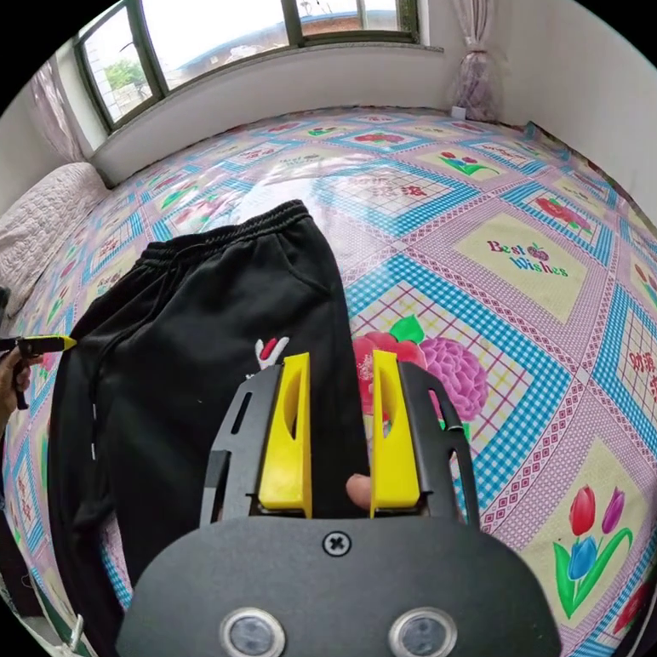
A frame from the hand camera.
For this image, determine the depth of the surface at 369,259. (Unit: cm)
27.9 cm or so.

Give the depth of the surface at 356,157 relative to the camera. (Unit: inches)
The camera is 18.8 in from the surface at 356,157.

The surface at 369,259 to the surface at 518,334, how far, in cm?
Roughly 18.4 cm.

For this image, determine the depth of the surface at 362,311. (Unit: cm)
Depth: 23.9 cm.

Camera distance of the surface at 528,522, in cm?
About 10.5 cm.

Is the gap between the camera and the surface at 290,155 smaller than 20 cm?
no

